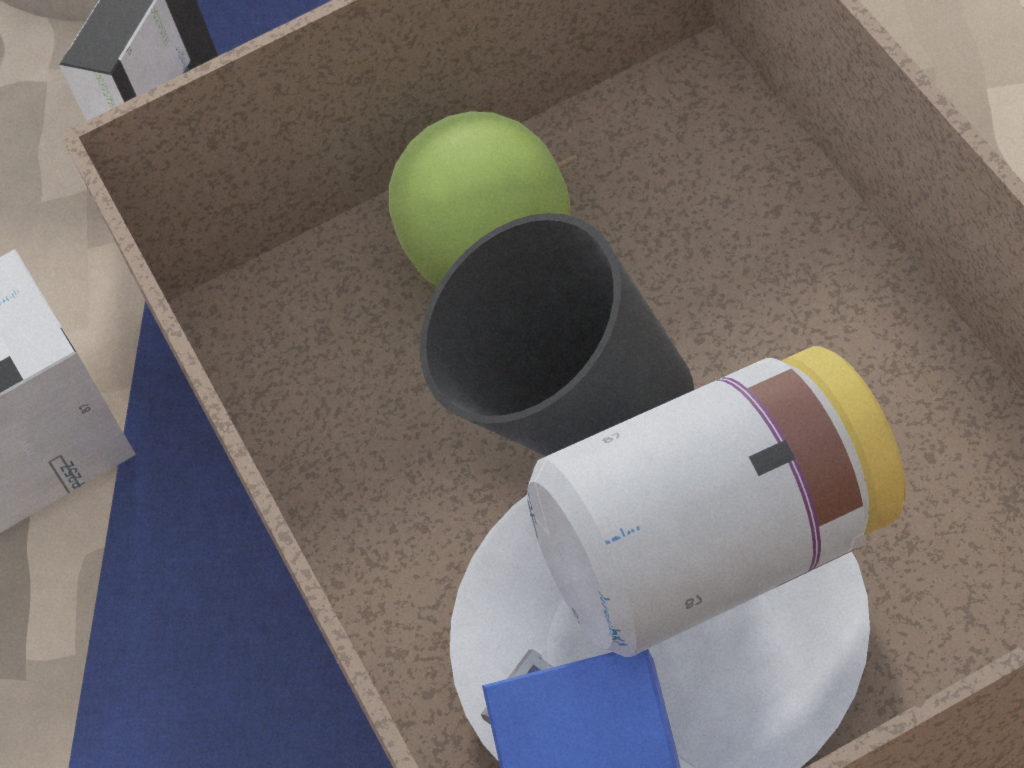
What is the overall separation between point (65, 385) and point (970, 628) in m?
0.372

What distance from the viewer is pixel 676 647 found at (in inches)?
33.31

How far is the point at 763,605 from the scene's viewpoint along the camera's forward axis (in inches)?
33.46

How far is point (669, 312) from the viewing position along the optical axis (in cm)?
93.9

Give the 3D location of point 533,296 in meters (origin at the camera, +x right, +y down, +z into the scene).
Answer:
(0.008, -0.034, 0.862)

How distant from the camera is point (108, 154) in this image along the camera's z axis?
0.906 m

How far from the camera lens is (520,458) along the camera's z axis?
2.987ft

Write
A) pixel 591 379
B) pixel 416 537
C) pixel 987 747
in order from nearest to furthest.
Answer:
1. pixel 987 747
2. pixel 591 379
3. pixel 416 537

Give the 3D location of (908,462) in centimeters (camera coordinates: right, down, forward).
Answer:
(15.9, 3.1, 87.9)

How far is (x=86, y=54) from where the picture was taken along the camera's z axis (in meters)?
0.959

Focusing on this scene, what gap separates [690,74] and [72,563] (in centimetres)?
35.6

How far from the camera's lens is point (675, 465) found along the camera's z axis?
0.740m

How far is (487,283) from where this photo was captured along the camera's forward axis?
2.791 feet

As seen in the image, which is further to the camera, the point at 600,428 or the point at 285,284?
the point at 285,284

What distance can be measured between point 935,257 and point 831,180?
77 millimetres

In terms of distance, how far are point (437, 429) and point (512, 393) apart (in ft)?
0.226

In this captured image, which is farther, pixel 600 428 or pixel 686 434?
pixel 600 428
